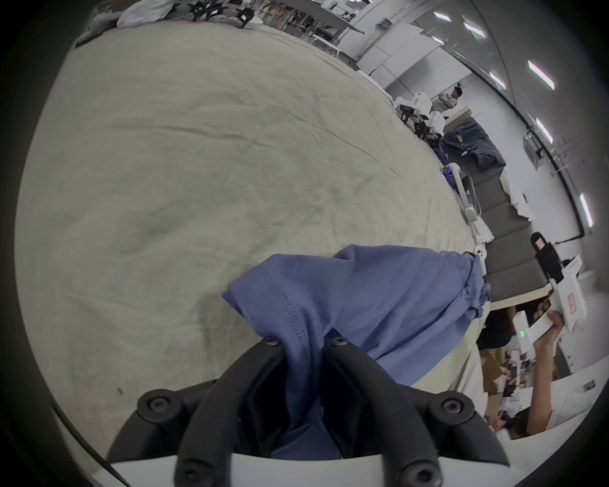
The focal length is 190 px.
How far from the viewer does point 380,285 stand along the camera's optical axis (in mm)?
146

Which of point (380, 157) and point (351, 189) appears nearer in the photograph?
point (351, 189)

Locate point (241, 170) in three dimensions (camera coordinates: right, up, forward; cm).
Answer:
(-5.0, 5.8, 13.8)

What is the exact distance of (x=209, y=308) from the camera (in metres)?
0.096

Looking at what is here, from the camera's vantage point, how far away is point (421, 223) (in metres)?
0.296

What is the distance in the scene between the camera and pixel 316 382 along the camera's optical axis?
0.084m

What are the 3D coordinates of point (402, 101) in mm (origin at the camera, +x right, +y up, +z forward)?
(485, 711, 693)

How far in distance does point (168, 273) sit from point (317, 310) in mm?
90

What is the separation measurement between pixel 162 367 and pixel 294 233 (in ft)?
0.415

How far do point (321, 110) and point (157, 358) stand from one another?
34.1 centimetres

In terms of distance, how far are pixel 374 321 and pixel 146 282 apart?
16.1cm

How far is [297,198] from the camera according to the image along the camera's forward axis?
15.8 centimetres

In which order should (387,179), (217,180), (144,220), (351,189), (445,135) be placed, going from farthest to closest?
(445,135)
(387,179)
(351,189)
(217,180)
(144,220)

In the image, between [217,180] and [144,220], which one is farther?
[217,180]

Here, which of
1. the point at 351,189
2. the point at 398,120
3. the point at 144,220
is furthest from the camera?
the point at 398,120

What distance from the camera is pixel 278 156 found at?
164 mm

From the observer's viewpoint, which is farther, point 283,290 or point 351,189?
point 351,189

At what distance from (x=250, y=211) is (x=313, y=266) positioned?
59 mm

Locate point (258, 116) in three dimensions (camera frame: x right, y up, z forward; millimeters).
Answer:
(-50, 137, 171)

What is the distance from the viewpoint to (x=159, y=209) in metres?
0.096

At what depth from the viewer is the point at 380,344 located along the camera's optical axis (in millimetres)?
137

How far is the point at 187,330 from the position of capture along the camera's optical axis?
8.4 cm
